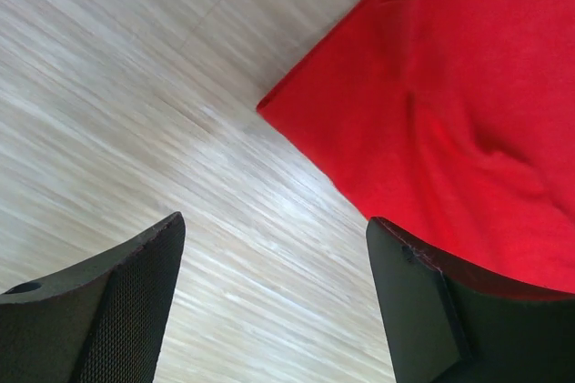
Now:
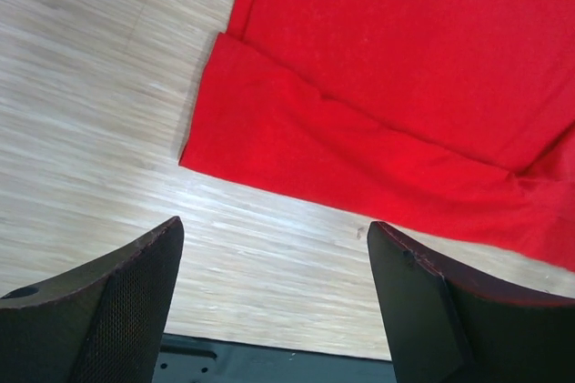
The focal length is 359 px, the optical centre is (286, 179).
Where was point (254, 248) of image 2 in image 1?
[265, 331]
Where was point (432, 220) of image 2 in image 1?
hidden
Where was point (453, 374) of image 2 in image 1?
on the gripper
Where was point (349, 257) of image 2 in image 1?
[374, 368]
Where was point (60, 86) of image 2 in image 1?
[67, 72]
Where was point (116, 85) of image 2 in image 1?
[150, 95]
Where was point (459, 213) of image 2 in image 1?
hidden
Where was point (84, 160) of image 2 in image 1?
[78, 178]
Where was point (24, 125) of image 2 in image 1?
[1, 110]
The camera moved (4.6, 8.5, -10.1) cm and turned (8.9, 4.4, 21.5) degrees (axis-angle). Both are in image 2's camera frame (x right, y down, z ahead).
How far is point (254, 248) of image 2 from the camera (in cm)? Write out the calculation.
Match in image 1: (265, 331)
Lens distortion: small
Without the rotation = (265, 331) rotated by (-8.9, -4.4, -21.5) degrees = (308, 403)
Shift in y = 403 − 248 = 155 px
Pixels from centre = 403 − 179 = 224 px
Depth = (focal length × move down − pixels from centre × move ahead) / shift = (359 × 8.5 − 224 × (-10.1)) / 155 = (3051.5 − (-2262.4)) / 155 = 5313.9 / 155 = 34.3 cm
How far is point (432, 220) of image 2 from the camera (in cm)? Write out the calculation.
Match in image 1: hidden, so can't triangulate
Depth ≈ 39.8 cm
